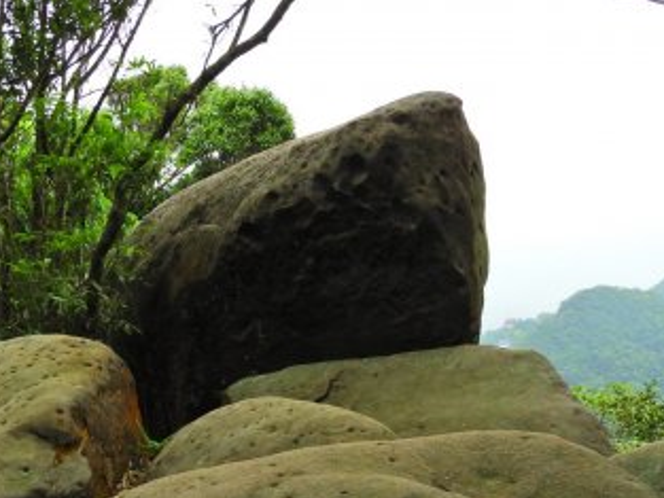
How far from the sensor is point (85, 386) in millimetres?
5107

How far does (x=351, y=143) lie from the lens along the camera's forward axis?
713 cm

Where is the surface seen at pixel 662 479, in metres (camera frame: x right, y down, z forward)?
(1.79, 1.27, 4.16)

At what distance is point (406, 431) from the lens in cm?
586

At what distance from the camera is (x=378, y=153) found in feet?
23.1

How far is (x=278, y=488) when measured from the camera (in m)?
3.20

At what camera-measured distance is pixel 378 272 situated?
704 centimetres

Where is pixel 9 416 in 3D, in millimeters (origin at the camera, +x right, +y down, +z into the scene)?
(-2158, 1115, 4729)

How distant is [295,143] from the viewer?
25.2 ft

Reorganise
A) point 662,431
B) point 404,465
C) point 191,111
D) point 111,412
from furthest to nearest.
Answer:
point 191,111, point 662,431, point 111,412, point 404,465

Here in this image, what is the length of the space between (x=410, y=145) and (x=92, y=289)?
3651 mm

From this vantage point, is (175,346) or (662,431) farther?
(662,431)

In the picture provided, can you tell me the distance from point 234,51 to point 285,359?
14.2ft

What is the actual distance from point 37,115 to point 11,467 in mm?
4847

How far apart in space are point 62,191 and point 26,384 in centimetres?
352

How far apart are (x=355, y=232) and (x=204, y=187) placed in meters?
2.07

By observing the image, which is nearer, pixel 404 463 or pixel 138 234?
pixel 404 463

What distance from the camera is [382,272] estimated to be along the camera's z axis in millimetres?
7033

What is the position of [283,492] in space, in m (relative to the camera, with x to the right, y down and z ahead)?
(-0.21, 1.06, 3.16)

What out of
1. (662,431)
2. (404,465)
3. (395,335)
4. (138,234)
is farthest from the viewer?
(662,431)

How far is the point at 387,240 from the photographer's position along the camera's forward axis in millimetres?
6968

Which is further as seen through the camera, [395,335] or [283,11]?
[283,11]

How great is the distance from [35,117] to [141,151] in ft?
4.01
